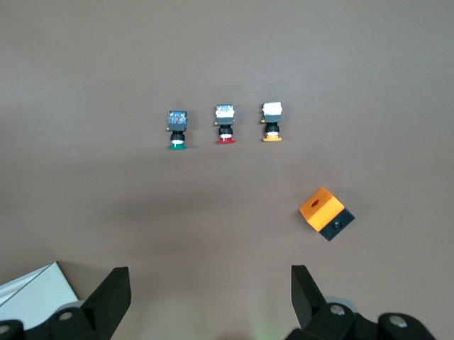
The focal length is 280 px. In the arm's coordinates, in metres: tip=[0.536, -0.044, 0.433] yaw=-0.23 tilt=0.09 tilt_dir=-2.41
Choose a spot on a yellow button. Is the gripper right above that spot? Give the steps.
Yellow button: at (270, 122)
Where the gripper would land: (232, 159)
Offset right in the image ≈ 0.078 m
Offset up in the image ≈ 0.078 m
Image right, in the arm's axes = (cos(yaw), sin(yaw)) = (cos(-0.23), sin(-0.23)) = (0.974, -0.228)
Image up, in the arm's axes = (-sin(yaw), cos(yaw)) = (0.228, 0.974)
Move = offset right × image right + offset up × image up = 0.078 × (0.974, -0.228) + 0.078 × (0.228, 0.974) = (0.094, 0.058) m
Goal = tip + move = (0.536, -0.044) + (0.094, 0.058) = (0.630, 0.014) m
Distance to move = √(0.094² + 0.058²) = 0.110 m
Lined up (within 0.02 m)? 0.110 ≥ 0.02, so no
